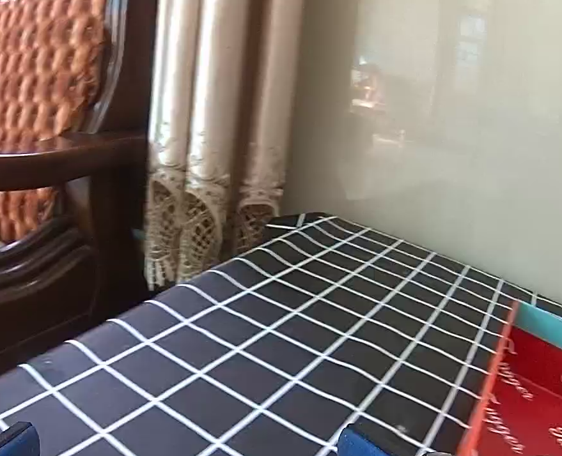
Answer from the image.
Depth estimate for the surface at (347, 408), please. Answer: It's about 26.9 cm away.
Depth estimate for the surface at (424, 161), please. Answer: It's about 60.0 cm away.
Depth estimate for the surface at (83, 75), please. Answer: It's about 65.5 cm away.
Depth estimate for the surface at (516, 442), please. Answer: It's about 25.7 cm away.
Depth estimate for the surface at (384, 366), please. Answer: It's about 31.9 cm away.
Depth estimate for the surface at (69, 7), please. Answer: It's about 68.5 cm away.
